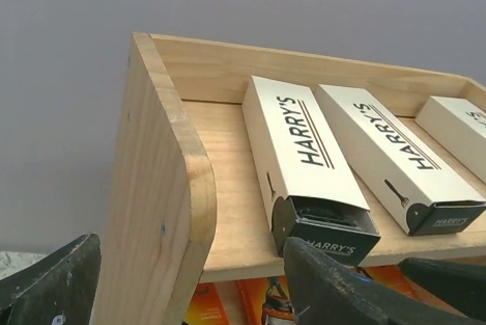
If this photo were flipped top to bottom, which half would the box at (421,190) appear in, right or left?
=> right
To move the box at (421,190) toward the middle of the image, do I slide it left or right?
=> left
